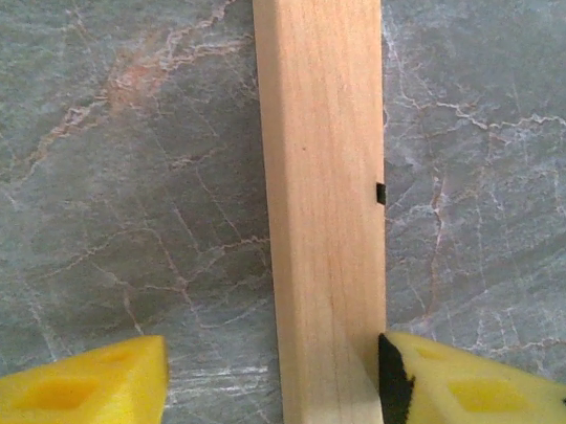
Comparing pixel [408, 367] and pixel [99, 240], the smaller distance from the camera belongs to pixel [408, 367].
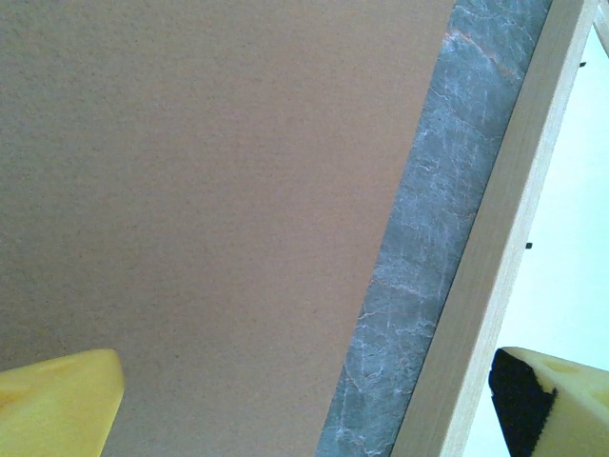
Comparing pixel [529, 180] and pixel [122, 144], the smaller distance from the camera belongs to pixel [122, 144].
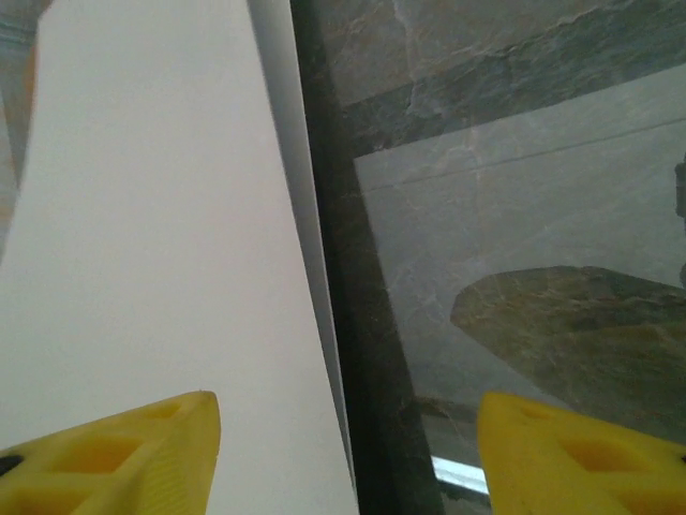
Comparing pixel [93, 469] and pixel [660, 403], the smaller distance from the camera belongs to pixel [93, 469].
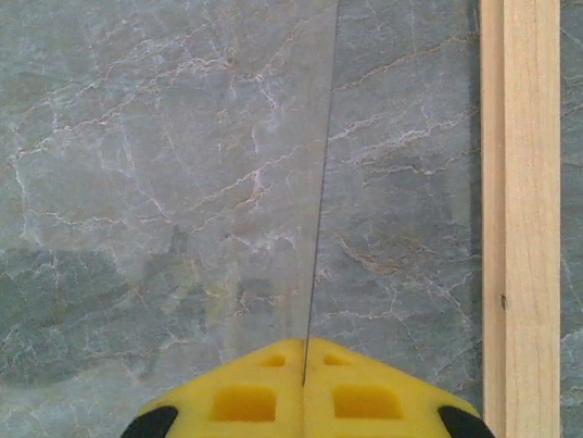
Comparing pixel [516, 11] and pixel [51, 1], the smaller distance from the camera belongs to pixel [516, 11].
